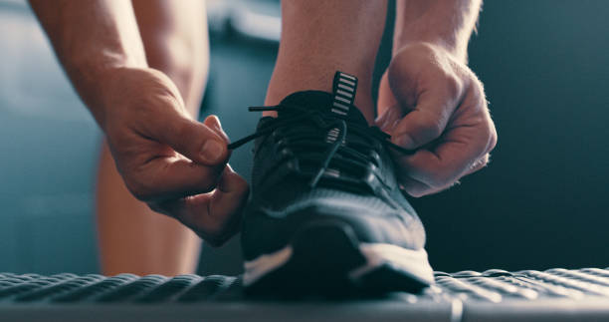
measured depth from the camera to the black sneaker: 45 centimetres
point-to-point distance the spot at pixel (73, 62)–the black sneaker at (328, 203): 25 centimetres
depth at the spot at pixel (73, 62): 57 centimetres
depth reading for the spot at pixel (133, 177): 52 centimetres
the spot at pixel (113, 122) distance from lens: 52 centimetres
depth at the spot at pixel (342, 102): 57 centimetres
